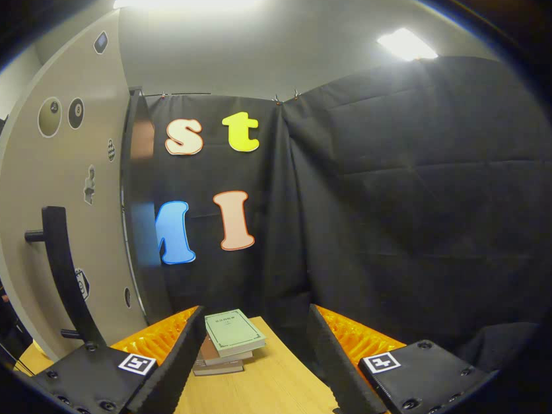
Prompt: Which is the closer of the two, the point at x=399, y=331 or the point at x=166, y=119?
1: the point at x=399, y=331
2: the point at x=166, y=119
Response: 1: the point at x=399, y=331

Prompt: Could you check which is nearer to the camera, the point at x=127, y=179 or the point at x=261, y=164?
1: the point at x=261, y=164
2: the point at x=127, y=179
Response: 2: the point at x=127, y=179

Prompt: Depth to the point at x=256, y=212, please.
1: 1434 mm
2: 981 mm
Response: 2: 981 mm

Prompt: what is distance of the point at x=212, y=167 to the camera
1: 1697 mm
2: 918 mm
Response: 2: 918 mm

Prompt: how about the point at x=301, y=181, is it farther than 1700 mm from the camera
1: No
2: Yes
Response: 1: No

